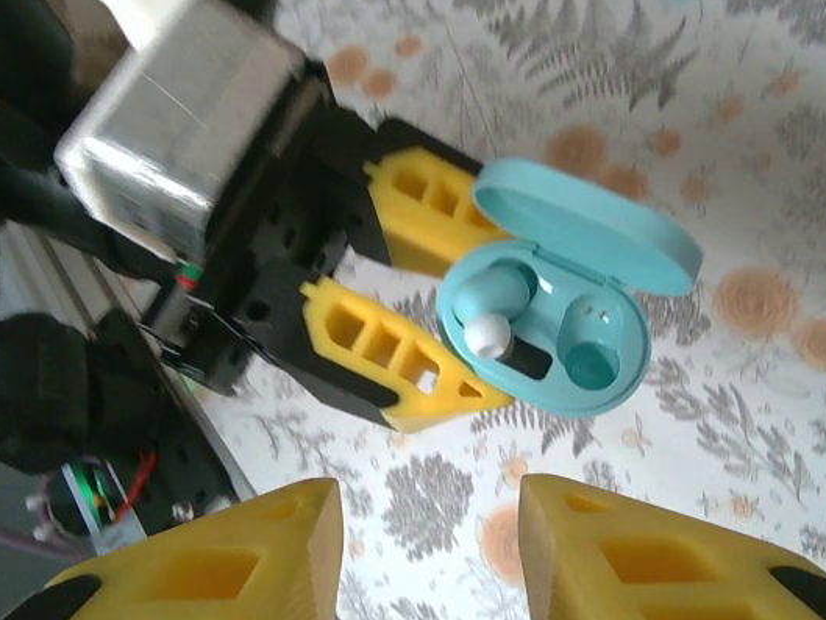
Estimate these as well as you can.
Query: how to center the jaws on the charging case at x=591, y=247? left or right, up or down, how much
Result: right: 4.1 cm / up: 1.3 cm
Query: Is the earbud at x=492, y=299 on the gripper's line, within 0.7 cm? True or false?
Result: false
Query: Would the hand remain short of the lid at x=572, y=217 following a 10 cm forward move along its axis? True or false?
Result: false
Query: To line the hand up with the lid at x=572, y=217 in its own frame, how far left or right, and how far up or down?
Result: right: 3.3 cm / up: 2.4 cm
